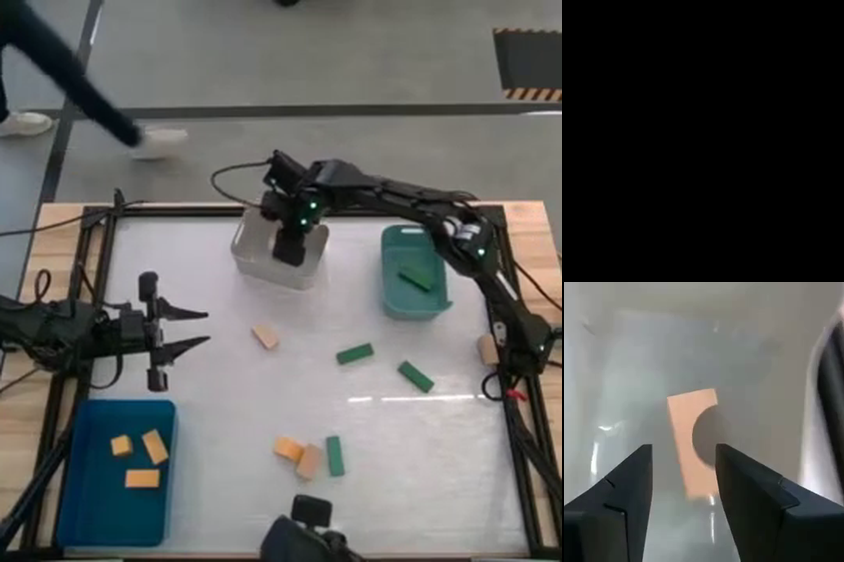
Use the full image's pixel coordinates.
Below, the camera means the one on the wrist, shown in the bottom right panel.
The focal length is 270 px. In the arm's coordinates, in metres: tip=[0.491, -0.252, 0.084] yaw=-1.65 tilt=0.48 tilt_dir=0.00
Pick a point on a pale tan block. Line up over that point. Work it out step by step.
Pale tan block: at (685, 441)
Spot straight below the gripper: (685, 454)
Error right in the picture ≈ 0.000 m
Error up in the picture ≈ 0.009 m
Picture right, in the arm's axes = (cos(yaw), sin(yaw)) = (cos(-1.65), sin(-1.65)) = (-0.079, -0.997)
Picture up, in the arm's axes = (-sin(yaw), cos(yaw)) = (0.997, -0.079)
Move = error right × picture right + error up × picture up = 0.000 × (-0.079, -0.997) + 0.009 × (0.997, -0.079) = (0.009, -0.001) m
Goal = tip + move = (0.491, -0.252) + (0.009, -0.001) = (0.500, -0.253) m
Distance to move = √(0.009² + (-0.001)²) = 0.009 m
Lined up already (within 0.02 m)? 0.009 < 0.02, so yes
